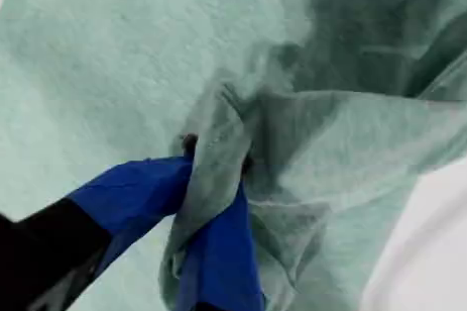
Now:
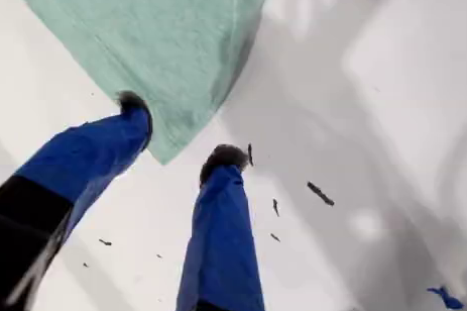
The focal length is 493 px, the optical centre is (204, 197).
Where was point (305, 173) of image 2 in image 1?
out of view
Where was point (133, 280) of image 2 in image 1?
out of view
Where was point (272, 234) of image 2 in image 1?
out of view
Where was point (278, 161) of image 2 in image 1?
out of view
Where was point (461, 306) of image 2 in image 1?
out of view
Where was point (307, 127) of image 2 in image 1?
out of view
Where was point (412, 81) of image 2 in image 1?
out of view
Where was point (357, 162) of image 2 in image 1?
out of view
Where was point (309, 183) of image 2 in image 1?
out of view
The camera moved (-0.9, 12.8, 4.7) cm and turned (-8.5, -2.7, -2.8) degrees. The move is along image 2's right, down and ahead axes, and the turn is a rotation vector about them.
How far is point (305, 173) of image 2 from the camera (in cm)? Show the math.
In image 1: out of view, so can't triangulate
Depth by eye ≈ 21.7 cm
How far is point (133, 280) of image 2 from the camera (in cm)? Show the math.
In image 1: out of view, so can't triangulate
Depth by eye ≈ 30.2 cm
